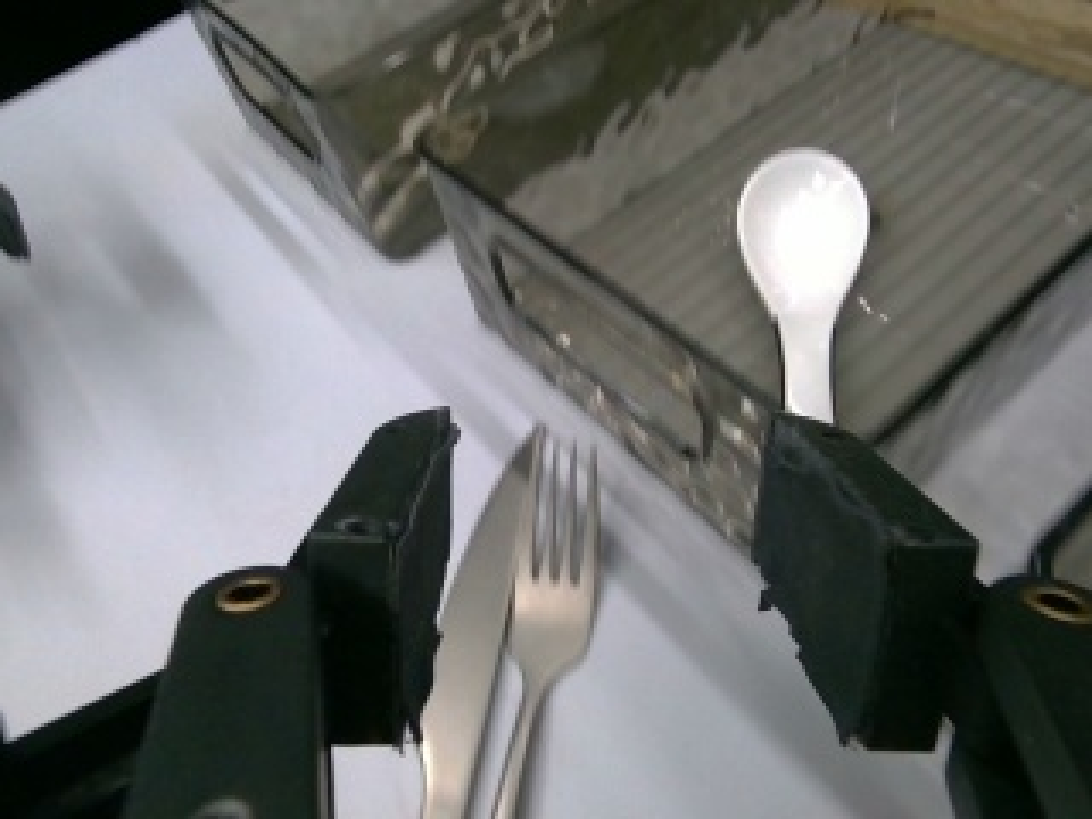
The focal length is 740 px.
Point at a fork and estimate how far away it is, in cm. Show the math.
Position in the image: (554, 592)
Edges: (511, 628), (585, 641)
Apparent size = sqrt((585 - 511)^2 + (641 - 628)^2) = 75 px
Actual size ≈ 2.1 cm
Depth = focal length * actual size / apparent size = 740 * 2.1 / 75 = 20.7 cm
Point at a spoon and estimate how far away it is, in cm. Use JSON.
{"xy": [800, 203], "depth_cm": 24.9}
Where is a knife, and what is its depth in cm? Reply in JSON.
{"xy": [479, 598], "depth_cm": 21.0}
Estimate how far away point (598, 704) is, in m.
0.191
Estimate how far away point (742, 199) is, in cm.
25.3
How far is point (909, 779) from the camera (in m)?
0.170
